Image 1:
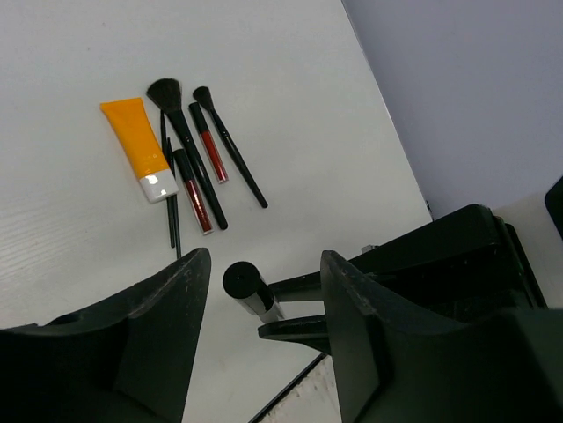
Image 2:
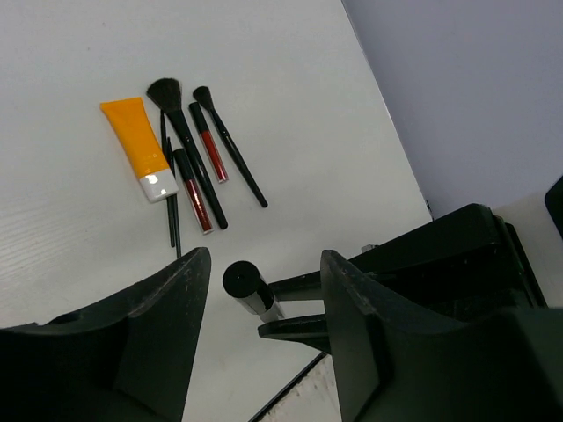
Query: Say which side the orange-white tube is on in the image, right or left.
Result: left
